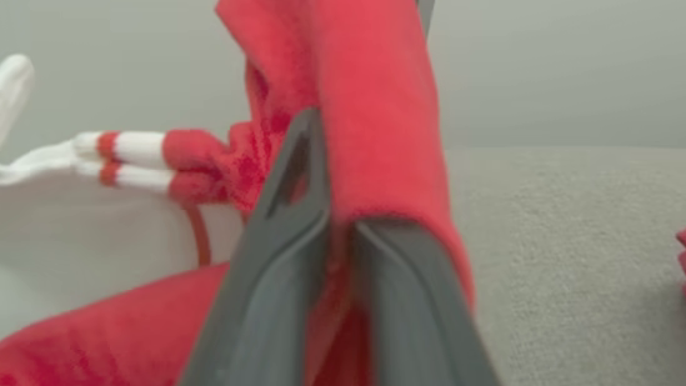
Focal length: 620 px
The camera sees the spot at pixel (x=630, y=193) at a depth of 39.5 centimetres.
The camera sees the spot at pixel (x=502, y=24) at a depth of 68.3 centimetres.
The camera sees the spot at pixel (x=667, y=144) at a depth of 82.5 centimetres.
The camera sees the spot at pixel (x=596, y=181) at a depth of 40.6 centimetres.
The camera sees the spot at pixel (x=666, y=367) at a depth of 27.9 centimetres.
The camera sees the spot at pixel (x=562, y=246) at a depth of 34.5 centimetres.
